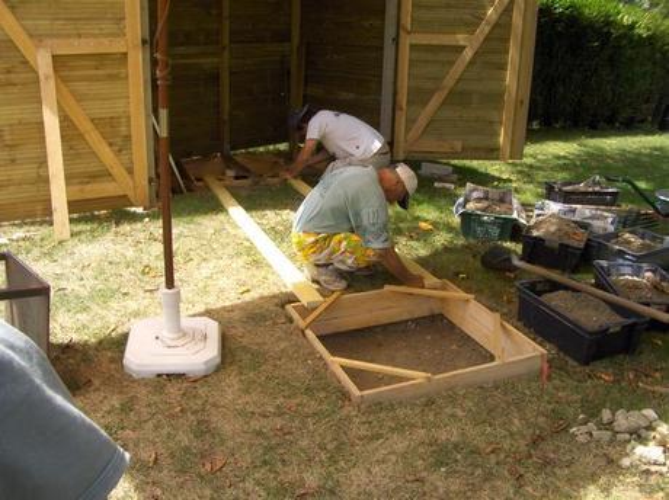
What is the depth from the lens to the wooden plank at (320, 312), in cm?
495.7
